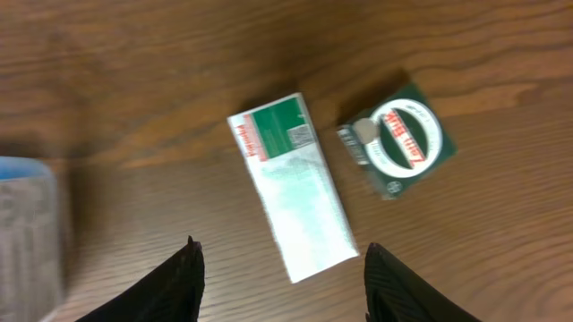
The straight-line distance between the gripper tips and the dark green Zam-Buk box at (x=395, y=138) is 5.6 in.
